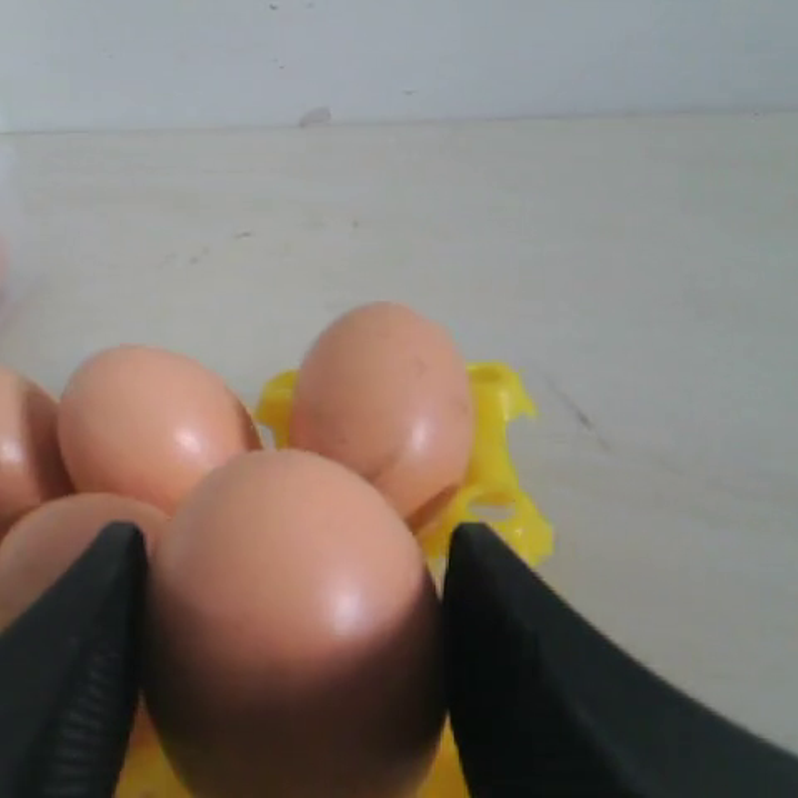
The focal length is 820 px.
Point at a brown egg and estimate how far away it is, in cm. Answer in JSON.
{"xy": [293, 672], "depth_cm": 9.1}
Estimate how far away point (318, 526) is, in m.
0.098
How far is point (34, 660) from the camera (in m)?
0.081
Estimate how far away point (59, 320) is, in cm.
35.4
